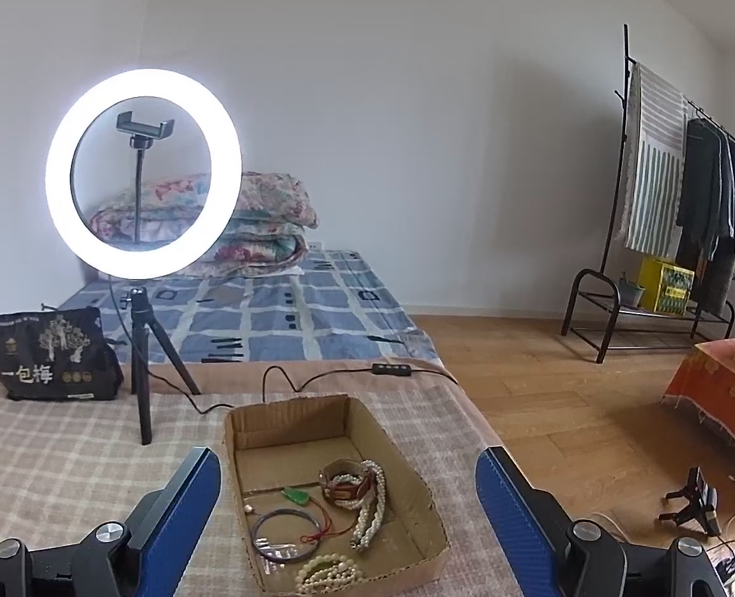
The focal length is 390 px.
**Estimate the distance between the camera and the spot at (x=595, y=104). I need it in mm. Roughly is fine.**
About 1706 mm from the camera.

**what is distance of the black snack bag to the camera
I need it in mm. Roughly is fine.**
About 456 mm from the camera.

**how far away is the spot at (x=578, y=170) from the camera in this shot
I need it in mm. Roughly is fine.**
1823 mm or so.

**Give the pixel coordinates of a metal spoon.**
I can't see the metal spoon here.

